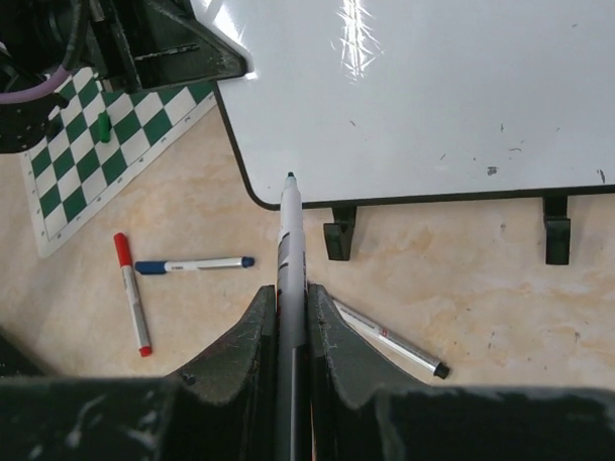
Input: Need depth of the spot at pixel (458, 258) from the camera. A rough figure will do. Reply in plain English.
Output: In camera coordinates, the spot at pixel (458, 258) has a depth of 13 inches.
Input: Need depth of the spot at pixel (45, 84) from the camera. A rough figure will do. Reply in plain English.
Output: In camera coordinates, the spot at pixel (45, 84) has a depth of 12 inches.
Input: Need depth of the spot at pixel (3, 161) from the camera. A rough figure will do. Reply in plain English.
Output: In camera coordinates, the spot at pixel (3, 161) has a depth of 26 inches.
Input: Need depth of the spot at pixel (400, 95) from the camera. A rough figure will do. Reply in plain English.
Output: In camera coordinates, the spot at pixel (400, 95) has a depth of 11 inches.
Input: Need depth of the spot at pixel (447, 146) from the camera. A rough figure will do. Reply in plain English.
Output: In camera coordinates, the spot at pixel (447, 146) has a depth of 11 inches.
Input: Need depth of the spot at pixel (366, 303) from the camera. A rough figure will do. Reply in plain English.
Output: In camera coordinates, the spot at pixel (366, 303) has a depth of 13 inches.
